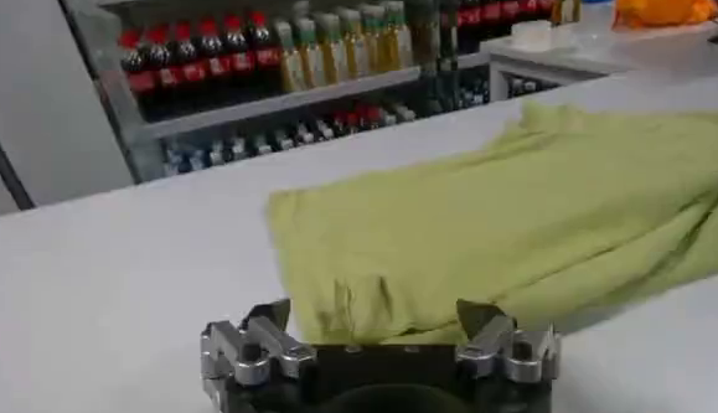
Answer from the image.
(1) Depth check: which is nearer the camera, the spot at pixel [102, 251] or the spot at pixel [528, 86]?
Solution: The spot at pixel [102, 251], I think.
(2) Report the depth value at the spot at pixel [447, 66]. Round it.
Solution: Estimated at 1.3 meters.
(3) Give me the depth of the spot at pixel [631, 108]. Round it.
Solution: Close to 0.6 meters.
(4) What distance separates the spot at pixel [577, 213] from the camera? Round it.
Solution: Approximately 0.3 meters.
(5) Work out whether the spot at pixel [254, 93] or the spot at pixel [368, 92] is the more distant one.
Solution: I'd go with the spot at pixel [368, 92].
